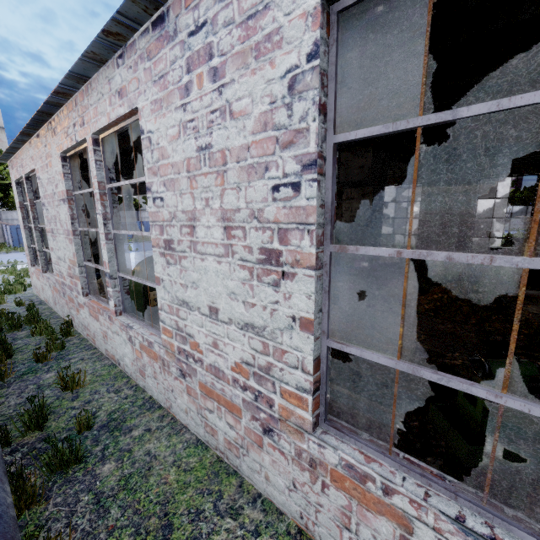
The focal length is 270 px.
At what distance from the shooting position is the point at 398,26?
253cm

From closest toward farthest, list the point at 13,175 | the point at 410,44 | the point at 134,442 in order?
the point at 410,44 < the point at 134,442 < the point at 13,175

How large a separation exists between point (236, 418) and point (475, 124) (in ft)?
22.6

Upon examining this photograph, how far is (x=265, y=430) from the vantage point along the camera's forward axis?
2.71m

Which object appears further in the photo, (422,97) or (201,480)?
(422,97)

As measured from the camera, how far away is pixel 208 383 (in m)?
3.27

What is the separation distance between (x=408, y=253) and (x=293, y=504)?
2624mm

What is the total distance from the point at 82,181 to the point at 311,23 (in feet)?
43.0

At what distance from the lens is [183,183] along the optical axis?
9.68 ft

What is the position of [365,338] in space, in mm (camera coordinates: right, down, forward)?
(1843, 1323, 5195)

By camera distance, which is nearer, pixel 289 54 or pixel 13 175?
pixel 289 54

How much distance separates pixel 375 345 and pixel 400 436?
256cm

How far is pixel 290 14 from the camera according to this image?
1.83 metres

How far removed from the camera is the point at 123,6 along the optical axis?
8.82 ft

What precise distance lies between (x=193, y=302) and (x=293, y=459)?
1.91 meters

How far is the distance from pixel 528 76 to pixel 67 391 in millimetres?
8295

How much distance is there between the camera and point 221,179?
254 cm

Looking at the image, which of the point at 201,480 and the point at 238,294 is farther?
the point at 201,480

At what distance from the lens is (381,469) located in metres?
1.98

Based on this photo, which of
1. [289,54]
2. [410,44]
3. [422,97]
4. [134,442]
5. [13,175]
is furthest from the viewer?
[13,175]

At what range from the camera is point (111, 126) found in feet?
13.4

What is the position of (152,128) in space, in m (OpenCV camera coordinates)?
(-1.39, -1.67, 3.18)

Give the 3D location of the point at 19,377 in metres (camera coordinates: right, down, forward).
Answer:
(-4.73, 2.03, 5.11)
